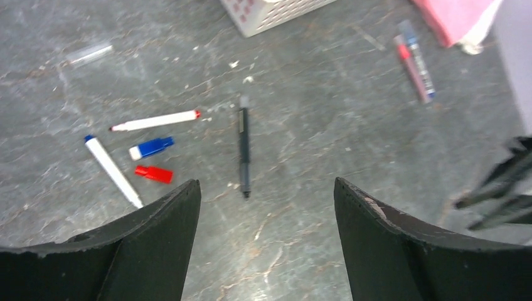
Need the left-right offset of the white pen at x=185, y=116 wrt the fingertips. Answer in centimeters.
left by 8.5 centimetres
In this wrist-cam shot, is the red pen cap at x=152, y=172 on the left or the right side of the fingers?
left
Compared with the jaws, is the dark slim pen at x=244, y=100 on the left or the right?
left
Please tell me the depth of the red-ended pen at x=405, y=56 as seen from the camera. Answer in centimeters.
about 43.6 centimetres
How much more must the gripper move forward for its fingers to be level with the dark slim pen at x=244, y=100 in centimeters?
about 16.5 centimetres
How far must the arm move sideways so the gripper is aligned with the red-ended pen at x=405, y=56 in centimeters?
right by 22.3 centimetres
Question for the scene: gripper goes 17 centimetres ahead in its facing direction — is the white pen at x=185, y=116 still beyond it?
no
